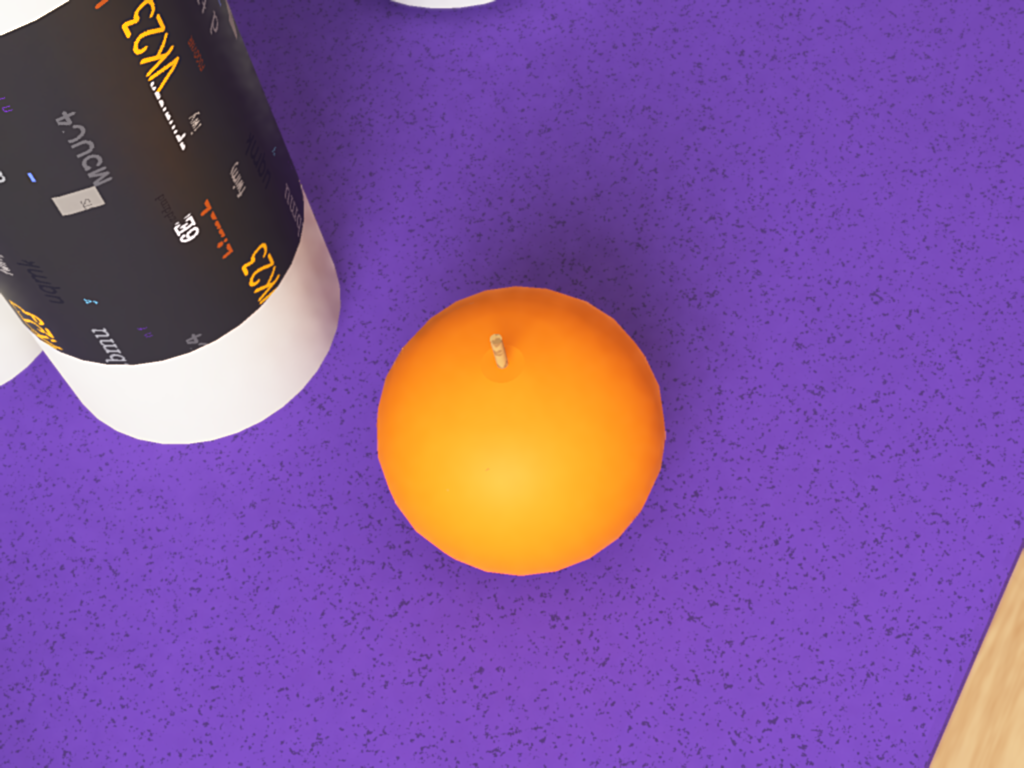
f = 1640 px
Q1. Give me the depth of the spot at pixel [223, 183]. (in centimetres) Digits only.
A1. 35.2

Q2. what is distance between the spot at pixel [234, 303] and the spot at pixel [223, 183]
(in centimetres) Digits only.
A2. 3.6

Q3. How far away does the spot at pixel [14, 199] sit from the point where this was shot? (in centimetres) Digits only.
A3. 32.7

Q4. Say the depth of the spot at pixel [537, 481]. (in centimetres) Digits only.
A4. 34.2

Q5. How far is the spot at pixel [265, 752] from where the picture was taken? (in centimetres) Digits only.
A5. 37.5

Q6. Depth estimate for the spot at pixel [442, 566], please. (in centimetres) Digits only.
A6. 39.2

